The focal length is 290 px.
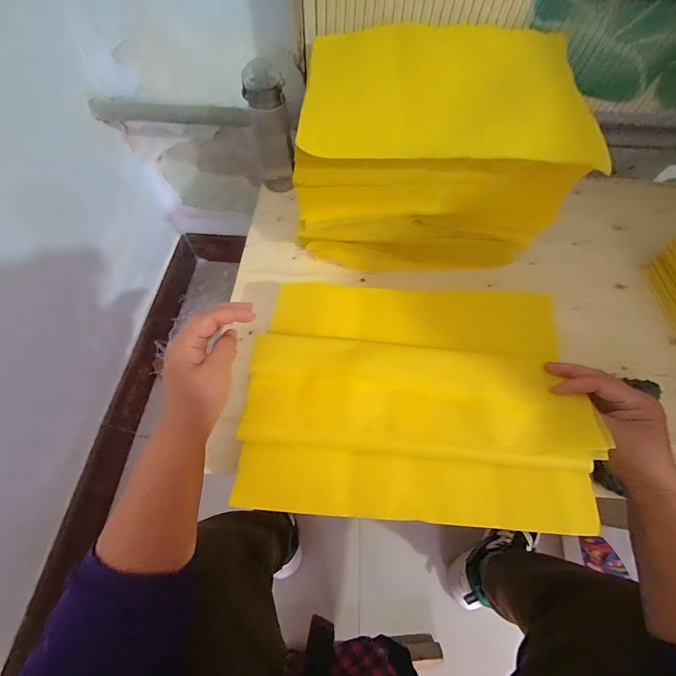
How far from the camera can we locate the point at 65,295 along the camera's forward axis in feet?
1.913

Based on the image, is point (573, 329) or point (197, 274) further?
point (197, 274)

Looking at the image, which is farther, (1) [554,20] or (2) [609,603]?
(1) [554,20]

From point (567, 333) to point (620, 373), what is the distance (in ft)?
0.290

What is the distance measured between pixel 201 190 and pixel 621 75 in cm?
93.3

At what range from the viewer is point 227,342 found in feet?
0.885

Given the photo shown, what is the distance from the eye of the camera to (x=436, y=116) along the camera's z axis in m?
0.336

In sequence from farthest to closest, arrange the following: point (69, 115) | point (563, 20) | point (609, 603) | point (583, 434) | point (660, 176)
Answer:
point (660, 176) > point (69, 115) > point (563, 20) > point (609, 603) > point (583, 434)

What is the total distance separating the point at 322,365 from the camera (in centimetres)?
31.3

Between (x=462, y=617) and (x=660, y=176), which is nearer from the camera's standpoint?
(x=462, y=617)

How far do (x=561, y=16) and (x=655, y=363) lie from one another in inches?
21.54

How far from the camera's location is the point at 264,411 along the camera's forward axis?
1.000 feet

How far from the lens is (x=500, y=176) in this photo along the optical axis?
0.347 meters

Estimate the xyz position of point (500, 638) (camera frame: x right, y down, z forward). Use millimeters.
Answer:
(327, 606, 582)

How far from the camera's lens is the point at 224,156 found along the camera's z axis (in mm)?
732

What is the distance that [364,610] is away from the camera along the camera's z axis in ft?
2.044

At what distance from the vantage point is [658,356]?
45.0cm

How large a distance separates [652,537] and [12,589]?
0.918m

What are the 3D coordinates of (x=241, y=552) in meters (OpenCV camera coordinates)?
(-0.122, 0.272, 0.365)

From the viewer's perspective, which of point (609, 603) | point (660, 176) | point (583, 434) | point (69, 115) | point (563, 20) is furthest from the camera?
point (660, 176)

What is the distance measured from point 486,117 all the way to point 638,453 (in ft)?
1.243

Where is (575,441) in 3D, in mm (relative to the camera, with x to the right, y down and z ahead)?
(241, 105, 293)

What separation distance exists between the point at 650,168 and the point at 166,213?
1.355 m
